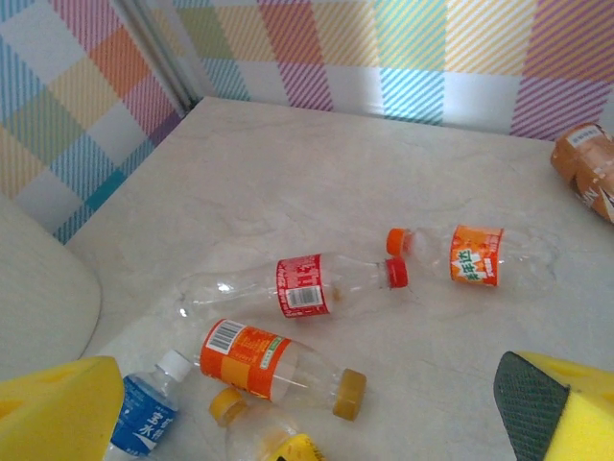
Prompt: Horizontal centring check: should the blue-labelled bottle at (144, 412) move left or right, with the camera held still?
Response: Right.

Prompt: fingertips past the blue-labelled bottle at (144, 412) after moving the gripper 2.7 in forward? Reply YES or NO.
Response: NO.

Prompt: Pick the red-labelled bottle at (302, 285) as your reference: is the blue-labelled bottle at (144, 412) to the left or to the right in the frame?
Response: Left.

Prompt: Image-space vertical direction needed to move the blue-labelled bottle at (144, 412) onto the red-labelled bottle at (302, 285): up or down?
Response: Up.

